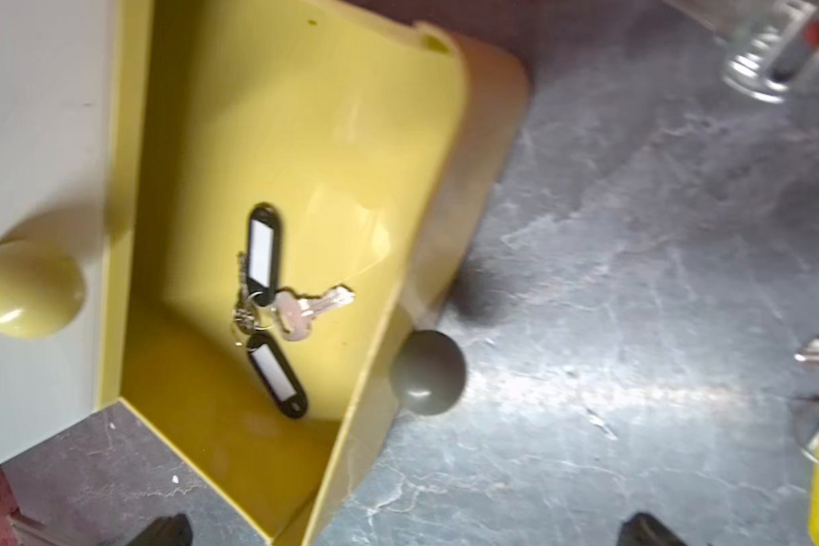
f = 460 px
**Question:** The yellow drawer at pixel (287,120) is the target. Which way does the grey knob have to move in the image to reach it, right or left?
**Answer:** left

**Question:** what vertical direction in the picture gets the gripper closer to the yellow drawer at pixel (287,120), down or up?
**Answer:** up

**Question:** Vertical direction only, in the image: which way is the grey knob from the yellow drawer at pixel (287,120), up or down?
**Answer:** down

